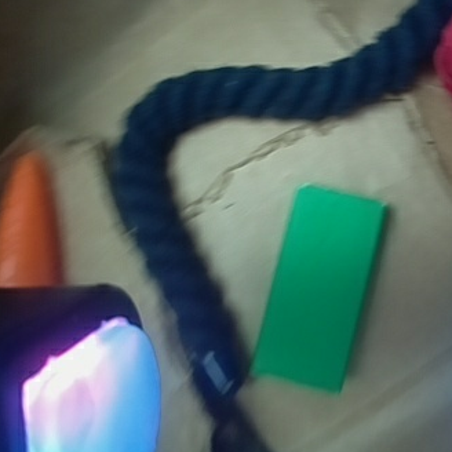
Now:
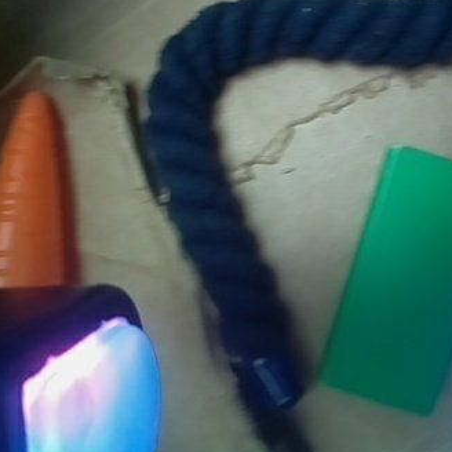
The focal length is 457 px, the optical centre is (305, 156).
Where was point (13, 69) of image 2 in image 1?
[11, 134]
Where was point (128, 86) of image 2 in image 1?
[104, 143]
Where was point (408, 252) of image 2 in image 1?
[314, 264]
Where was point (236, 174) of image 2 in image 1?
[186, 211]
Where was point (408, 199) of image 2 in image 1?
[312, 223]
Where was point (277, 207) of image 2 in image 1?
[221, 234]
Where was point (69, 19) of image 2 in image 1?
[55, 93]
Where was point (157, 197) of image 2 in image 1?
[129, 230]
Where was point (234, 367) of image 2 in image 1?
[192, 363]
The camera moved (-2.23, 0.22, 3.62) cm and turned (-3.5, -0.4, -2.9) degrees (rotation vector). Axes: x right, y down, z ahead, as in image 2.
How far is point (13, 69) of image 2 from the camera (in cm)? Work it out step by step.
Match in image 1: (11, 134)
Lens distortion: too large to triangulate
Estimated depth ≈ 14.1 cm
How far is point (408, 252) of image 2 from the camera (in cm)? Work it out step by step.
Match in image 1: (314, 264)
Lens distortion: small
Without the rotation = (314, 264) rotated by (3.5, 0.4, 2.9) degrees = (312, 235)
Parallax in x = 312 − 408 = -96 px
Pixels from centre = 312 − 305 = 7 px
Depth = (focal length × move right − pixels from centre × move ahead) / parallax = (457 × (-2.23) − 7 × 3.62) / (-96) = (-1019.11 − 25.34) / (-96) = -1044.45 / (-96) = 10.9 cm
